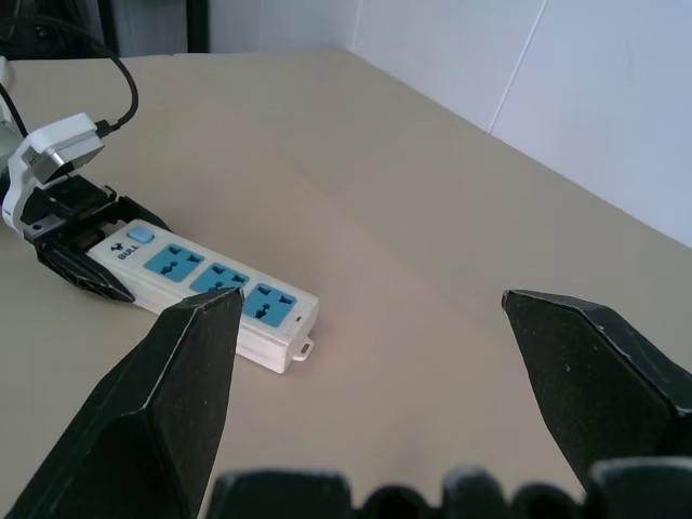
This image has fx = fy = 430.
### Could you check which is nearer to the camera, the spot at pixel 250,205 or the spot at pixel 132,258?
The spot at pixel 132,258.

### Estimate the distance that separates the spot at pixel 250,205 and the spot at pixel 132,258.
159 mm.

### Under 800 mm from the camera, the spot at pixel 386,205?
Yes.

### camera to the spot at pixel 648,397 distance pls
60 mm.

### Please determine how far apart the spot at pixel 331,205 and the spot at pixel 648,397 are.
439 mm.

